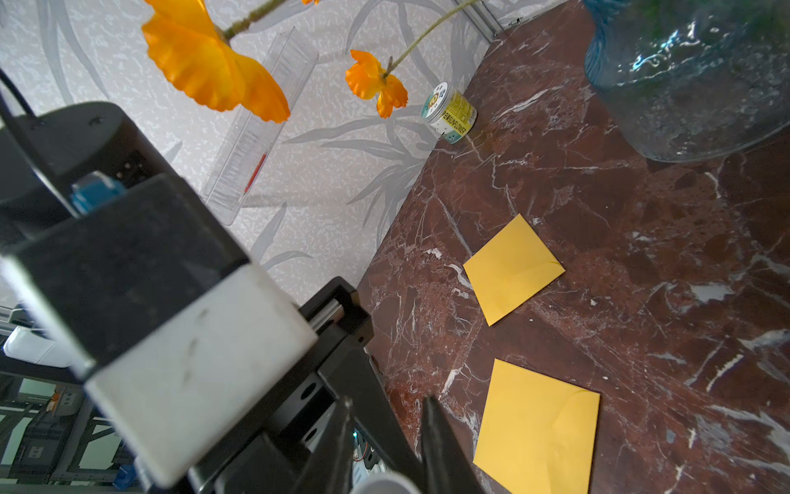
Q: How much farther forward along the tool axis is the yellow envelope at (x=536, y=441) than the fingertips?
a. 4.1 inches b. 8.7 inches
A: a
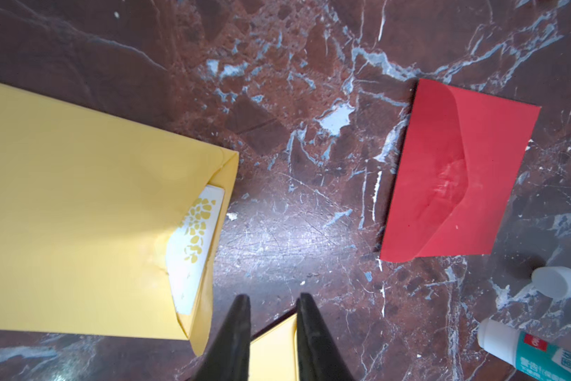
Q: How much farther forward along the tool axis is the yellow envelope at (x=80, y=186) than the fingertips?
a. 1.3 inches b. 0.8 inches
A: a
